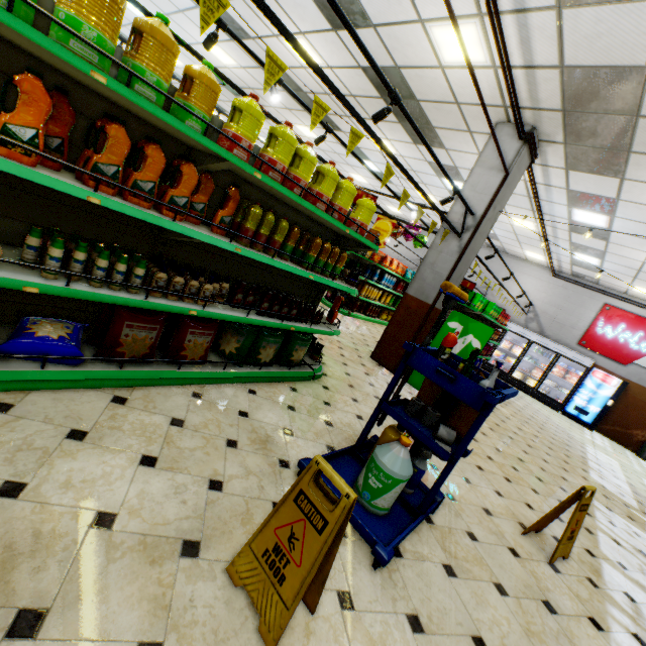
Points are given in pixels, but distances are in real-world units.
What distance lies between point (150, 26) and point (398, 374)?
2810 mm

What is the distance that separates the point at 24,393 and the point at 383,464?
2407mm

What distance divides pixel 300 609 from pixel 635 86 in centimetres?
627

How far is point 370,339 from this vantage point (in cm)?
876

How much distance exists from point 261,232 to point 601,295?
14905mm

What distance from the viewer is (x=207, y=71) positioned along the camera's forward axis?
7.24 feet

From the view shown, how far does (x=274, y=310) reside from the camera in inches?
133

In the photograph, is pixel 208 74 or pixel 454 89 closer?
pixel 208 74

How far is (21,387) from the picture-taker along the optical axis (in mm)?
2053

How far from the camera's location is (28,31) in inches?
55.3

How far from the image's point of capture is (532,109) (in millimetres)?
5145

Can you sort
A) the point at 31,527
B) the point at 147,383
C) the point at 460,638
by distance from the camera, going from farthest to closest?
the point at 147,383
the point at 460,638
the point at 31,527

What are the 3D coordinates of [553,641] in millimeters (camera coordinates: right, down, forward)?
(1536, 2120, 2150)

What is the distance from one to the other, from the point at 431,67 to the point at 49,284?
246 inches

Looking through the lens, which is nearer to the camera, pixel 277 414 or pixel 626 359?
pixel 277 414

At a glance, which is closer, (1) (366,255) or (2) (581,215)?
(2) (581,215)

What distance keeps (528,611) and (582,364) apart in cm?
1261

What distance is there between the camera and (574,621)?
2.41 meters

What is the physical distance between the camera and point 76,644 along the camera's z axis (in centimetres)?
116

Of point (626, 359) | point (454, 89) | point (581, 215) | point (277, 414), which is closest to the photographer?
point (277, 414)

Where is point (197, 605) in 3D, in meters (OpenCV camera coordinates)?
(-0.56, 1.25, 1.44)

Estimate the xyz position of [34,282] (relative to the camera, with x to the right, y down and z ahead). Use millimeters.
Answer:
(-1652, -234, 1852)

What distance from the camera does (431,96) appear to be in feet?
19.9
